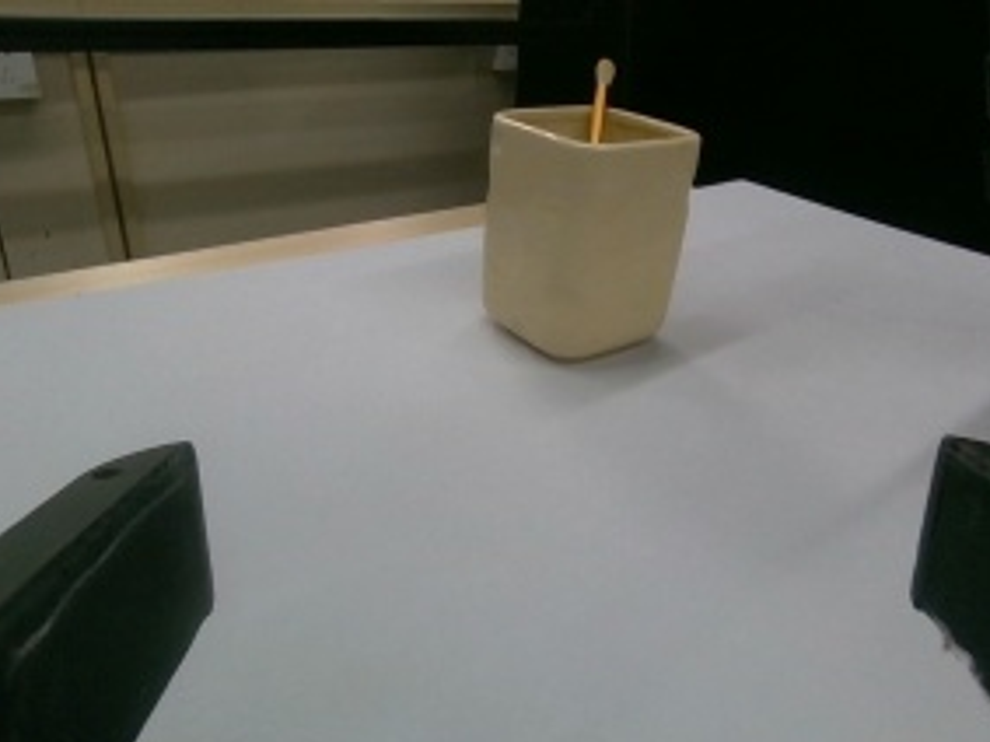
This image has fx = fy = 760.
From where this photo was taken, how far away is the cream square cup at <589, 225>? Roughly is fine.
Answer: I'd say 34 cm.
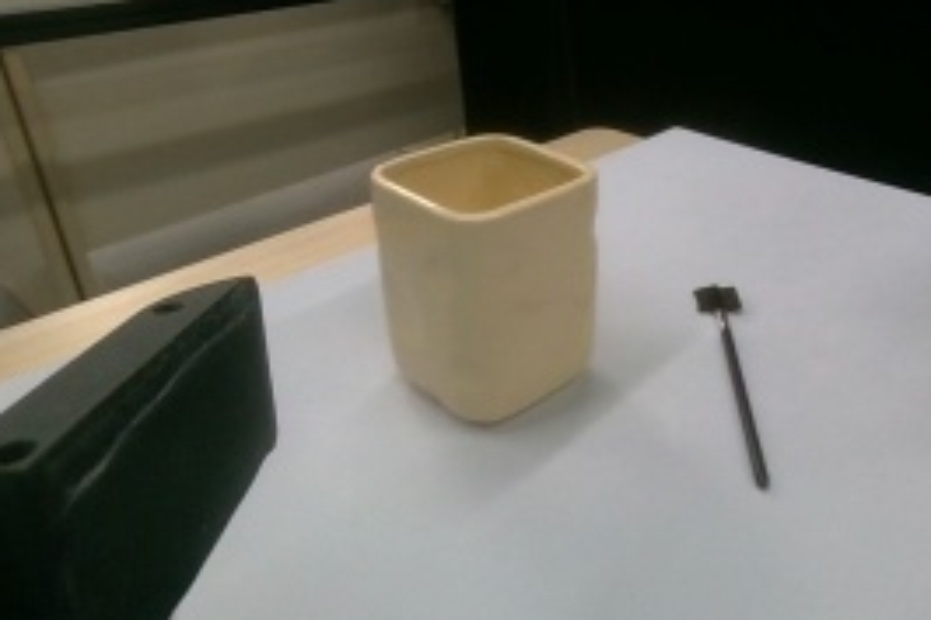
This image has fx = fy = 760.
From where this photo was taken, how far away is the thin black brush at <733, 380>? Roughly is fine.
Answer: I'd say 38 cm.
